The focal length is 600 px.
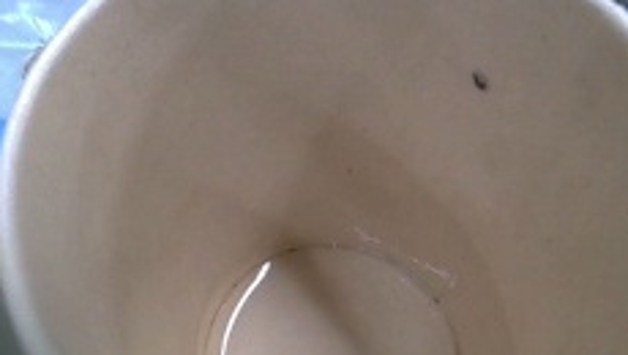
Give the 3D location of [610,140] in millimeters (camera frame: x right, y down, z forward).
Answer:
(41, -5, 85)

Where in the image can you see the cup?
[361, 219]

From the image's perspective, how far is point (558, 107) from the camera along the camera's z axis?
0.093 m

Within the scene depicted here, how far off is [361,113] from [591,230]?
0.054 metres

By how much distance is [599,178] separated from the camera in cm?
8.8

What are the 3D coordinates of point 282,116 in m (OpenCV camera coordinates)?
(-0.007, -0.013, 0.128)

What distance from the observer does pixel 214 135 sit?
0.119m

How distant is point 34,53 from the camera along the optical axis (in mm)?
186

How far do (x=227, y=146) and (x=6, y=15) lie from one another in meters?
0.110

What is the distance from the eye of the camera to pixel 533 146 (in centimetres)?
9.9

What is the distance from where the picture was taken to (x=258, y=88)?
0.118 m

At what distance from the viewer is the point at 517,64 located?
0.096 m

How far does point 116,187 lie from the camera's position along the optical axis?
0.092 m
